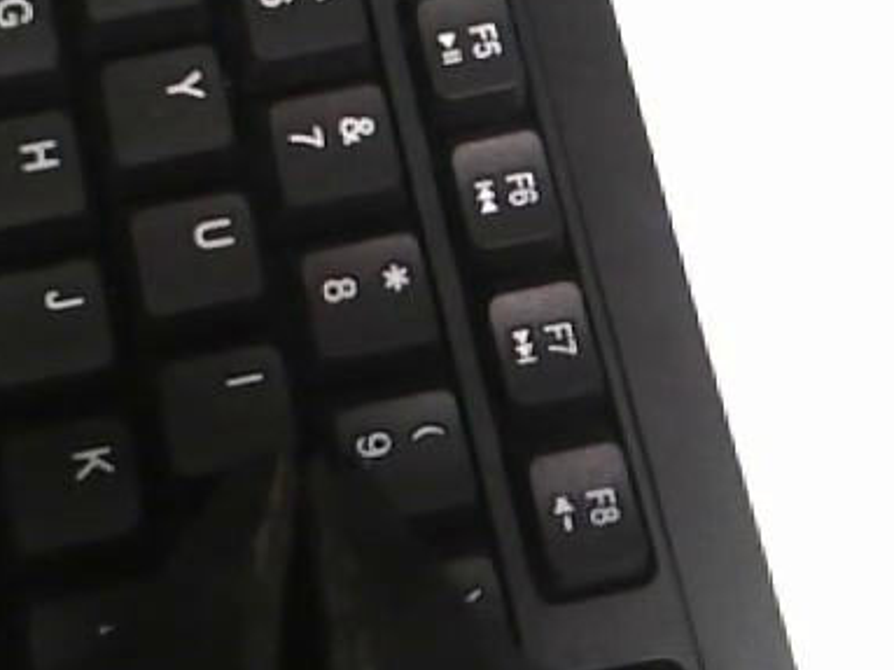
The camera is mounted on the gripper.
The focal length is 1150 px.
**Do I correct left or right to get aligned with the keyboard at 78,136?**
Looks like left.

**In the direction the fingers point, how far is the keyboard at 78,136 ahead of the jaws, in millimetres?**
About 36 mm along the axis.

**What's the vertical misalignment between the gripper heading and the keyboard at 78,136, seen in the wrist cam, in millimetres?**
Estimate: 40 mm up.

